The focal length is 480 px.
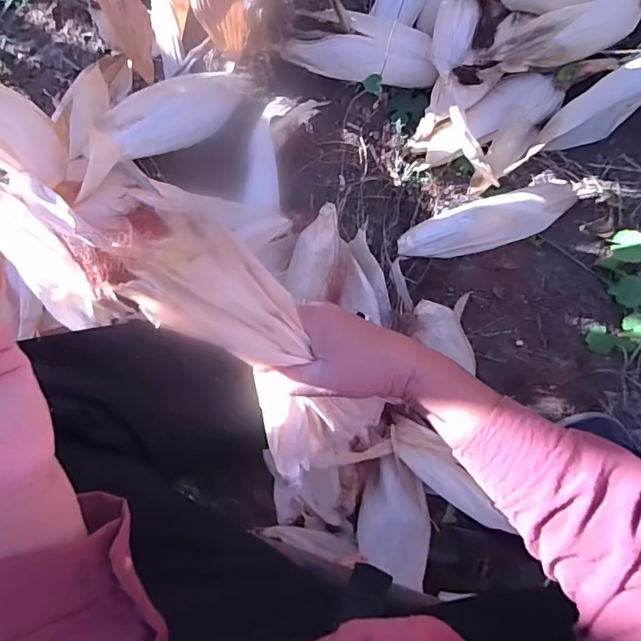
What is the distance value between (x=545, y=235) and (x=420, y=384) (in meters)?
0.424

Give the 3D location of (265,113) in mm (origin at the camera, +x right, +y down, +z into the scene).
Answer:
(-71, -271, 589)

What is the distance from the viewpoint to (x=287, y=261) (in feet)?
2.156

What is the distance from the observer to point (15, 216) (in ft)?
1.583

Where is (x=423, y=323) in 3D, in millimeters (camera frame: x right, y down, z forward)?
(130, 0, 621)

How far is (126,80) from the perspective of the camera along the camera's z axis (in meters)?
0.590

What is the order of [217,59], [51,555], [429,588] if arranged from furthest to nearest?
[429,588] → [217,59] → [51,555]

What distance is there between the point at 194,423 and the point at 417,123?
53.8 centimetres

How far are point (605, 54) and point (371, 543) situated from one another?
71.4 cm

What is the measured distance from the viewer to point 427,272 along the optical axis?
68.9cm

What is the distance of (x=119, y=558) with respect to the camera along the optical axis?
28.1 centimetres

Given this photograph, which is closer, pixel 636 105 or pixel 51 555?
pixel 51 555

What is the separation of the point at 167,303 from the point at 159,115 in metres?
0.425

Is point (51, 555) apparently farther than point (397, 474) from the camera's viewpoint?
No

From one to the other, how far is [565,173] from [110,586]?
2.281 ft

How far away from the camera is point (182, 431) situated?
685mm

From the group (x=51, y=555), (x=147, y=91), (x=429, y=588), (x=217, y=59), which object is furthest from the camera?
(x=429, y=588)

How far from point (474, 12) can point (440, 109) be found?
0.141 meters

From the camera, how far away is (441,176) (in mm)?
706

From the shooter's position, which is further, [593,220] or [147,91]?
[593,220]

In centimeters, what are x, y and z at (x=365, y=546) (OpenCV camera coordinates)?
(5.4, 27.5, 64.7)

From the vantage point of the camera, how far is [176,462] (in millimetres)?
670

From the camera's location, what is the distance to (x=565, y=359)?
67.5 centimetres
